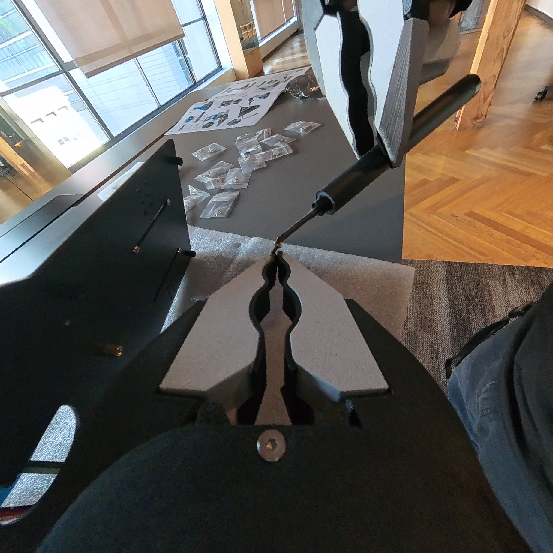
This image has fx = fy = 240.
> Where along the depth axis is the black pen-shaped electric screwdriver @ (350, 175), counting from the camera?
0.144 m.
> Where along the depth axis is the printed sheet @ (234, 107), counting from the camera?
0.638 m.
> Where along the depth axis is pixel (283, 149), counting from the camera?
0.420 m.
